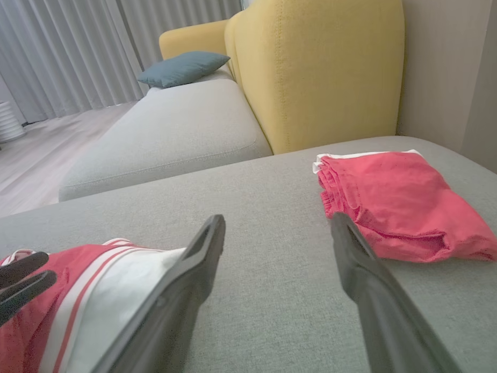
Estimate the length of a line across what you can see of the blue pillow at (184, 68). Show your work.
Physical size ≈ 53.9 cm
Edges: (144, 82), (223, 55)
Size in pixels = √((223 - 144)² + (82 - 55)²) = 83 px
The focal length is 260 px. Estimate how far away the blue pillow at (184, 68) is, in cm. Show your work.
Depth = focal length × physical size / size in pixels = 260 × 53.9 / 83 = 168.8 cm
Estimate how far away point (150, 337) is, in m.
0.059
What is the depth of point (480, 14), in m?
0.404
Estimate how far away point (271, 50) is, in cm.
55.1
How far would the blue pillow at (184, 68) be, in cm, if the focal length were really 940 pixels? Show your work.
Depth = focal length × physical size / size in pixels = 940 × 53.9 / 83 = 610.4 cm
